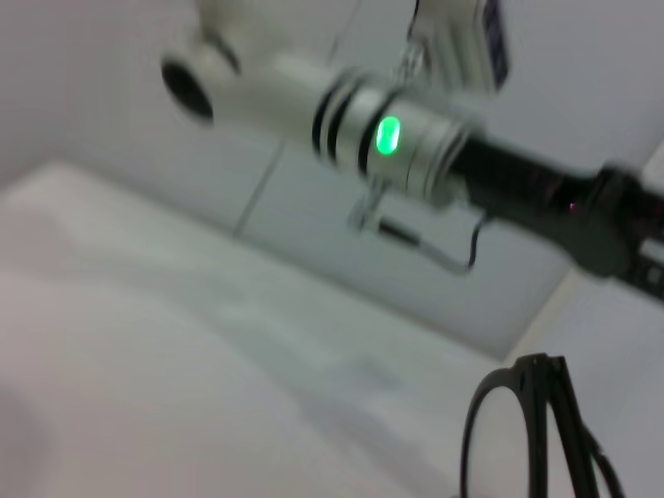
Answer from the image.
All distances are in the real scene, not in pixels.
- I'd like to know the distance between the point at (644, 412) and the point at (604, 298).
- 0.150 m
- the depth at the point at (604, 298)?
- 0.684 m
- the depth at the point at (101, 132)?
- 0.638 m
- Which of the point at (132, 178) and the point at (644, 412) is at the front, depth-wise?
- the point at (644, 412)
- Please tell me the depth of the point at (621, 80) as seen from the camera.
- 0.706 m
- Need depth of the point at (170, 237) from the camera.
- 0.626 m
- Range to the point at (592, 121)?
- 0.716 m
